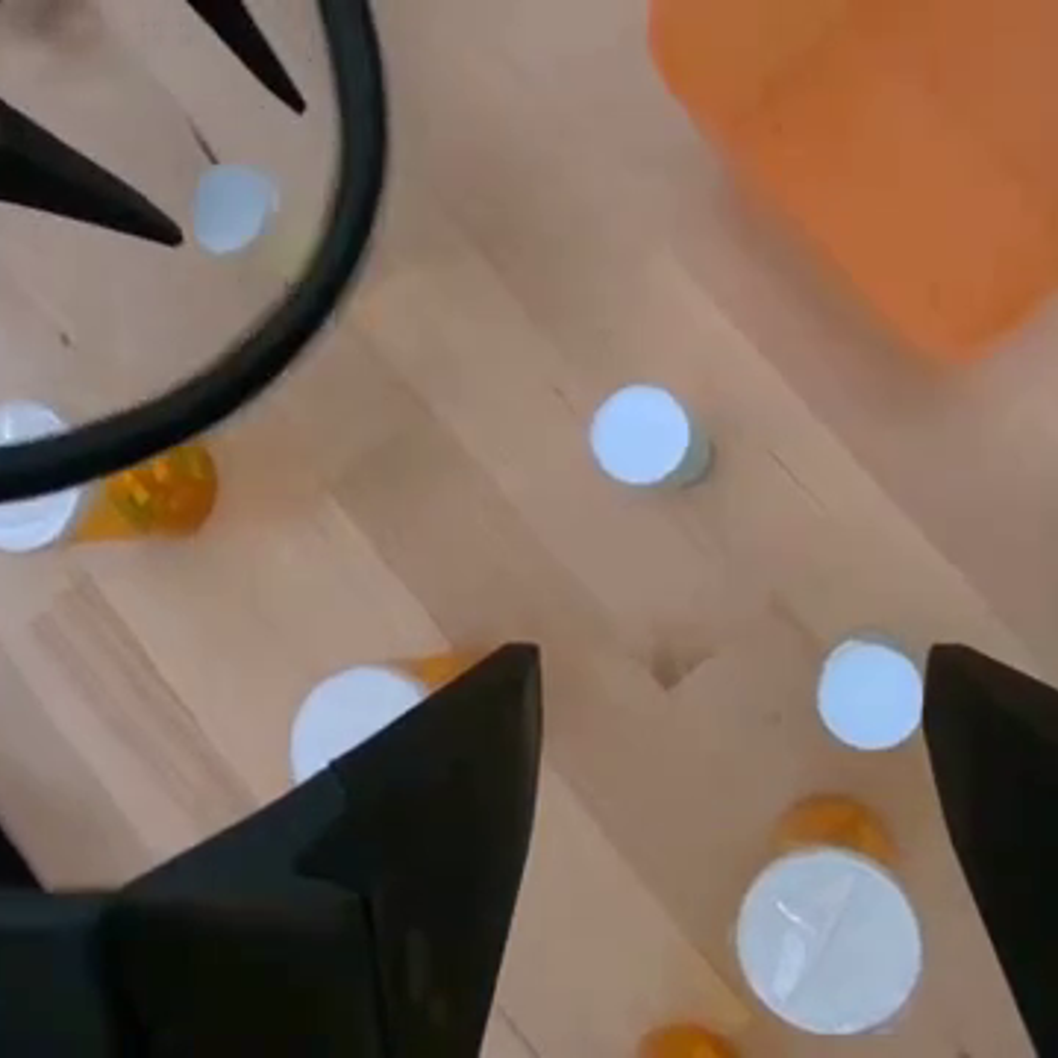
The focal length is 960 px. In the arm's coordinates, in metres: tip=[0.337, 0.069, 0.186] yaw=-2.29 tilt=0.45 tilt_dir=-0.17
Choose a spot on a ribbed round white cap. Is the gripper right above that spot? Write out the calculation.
Ribbed round white cap: at (830, 950)
Spot straight below the gripper: (852, 604)
Error right in the picture ≈ -0.002 m
Error up in the picture ≈ -0.083 m
Picture right, in the arm's axes = (cos(yaw), sin(yaw)) = (cos(-2.29), sin(-2.29)) = (-0.659, -0.752)
Picture up, in the arm's axes = (-sin(yaw), cos(yaw)) = (0.752, -0.659)
Move = error right · picture right + error up · picture up = -0.002 · (-0.659, -0.752) + (-0.083) · (0.752, -0.659) = (-0.061, 0.056) m
Target = tip + move = (0.337, 0.069) + (-0.061, 0.056) = (0.276, 0.125) m
Length of the move = √((-0.061)² + 0.056²) = 0.083 m
Lined up (within 0.02 m)? 0.083 ≥ 0.02, so no
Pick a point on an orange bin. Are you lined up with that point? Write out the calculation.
Orange bin: at (962, 133)
Spot straight below the gripper: (852, 604)
Error right in the picture ≈ 0.034 m
Error up in the picture ≈ 0.147 m
Picture right, in the arm's axes = (cos(yaw), sin(yaw)) = (cos(-2.29), sin(-2.29)) = (-0.659, -0.752)
Picture up, in the arm's axes = (-sin(yaw), cos(yaw)) = (0.752, -0.659)
Move = error right · picture right + error up · picture up = 0.034 · (-0.659, -0.752) + 0.147 · (0.752, -0.659) = (0.088, -0.122) m
Target = tip + move = (0.337, 0.069) + (0.088, -0.122) = (0.425, -0.053) m
Length of the move = √(0.088² + (-0.122)²) = 0.150 m
Lined up (within 0.02 m)? 0.150 ≥ 0.02, so no
